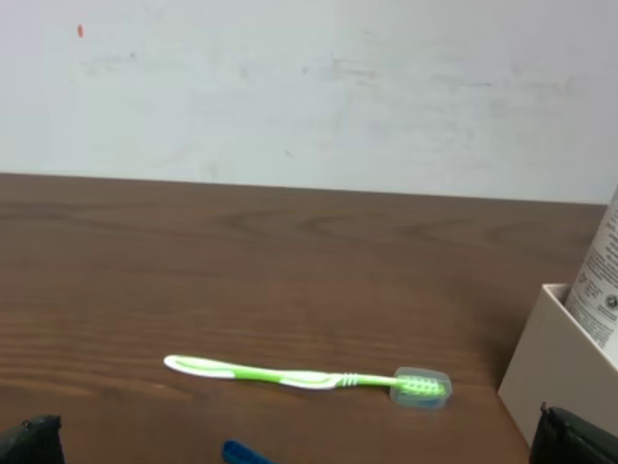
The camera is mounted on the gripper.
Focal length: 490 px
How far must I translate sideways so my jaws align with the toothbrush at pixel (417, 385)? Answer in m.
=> 0.083 right
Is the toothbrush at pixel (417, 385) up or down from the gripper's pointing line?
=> down
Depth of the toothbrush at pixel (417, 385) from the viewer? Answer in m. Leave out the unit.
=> 0.314
